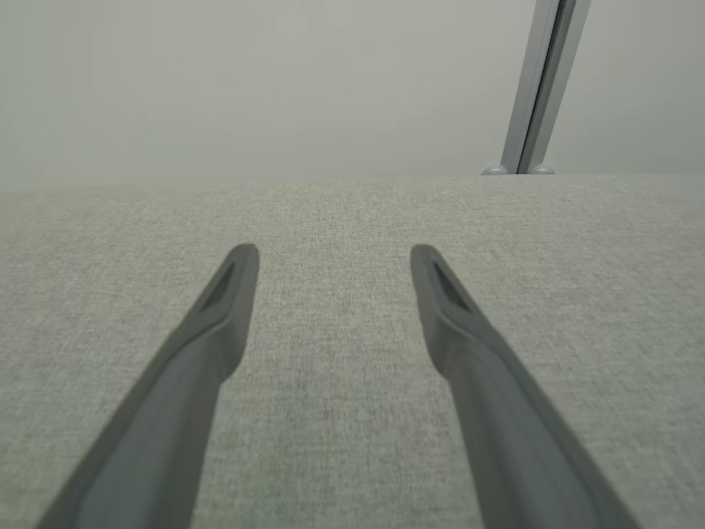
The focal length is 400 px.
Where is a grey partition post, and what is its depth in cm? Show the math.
Position in the image: (545, 87)
Edge pixels: (525, 51), (572, 63)
Apparent size = √((572 - 525)² + (63 - 51)²) = 49 px
Real size ≈ 6.5 cm
Depth = focal length × real size / apparent size = 400 × 6.5 / 49 = 53.1 cm
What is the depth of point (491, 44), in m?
0.494
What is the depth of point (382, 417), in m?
0.123
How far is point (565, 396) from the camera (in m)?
0.127
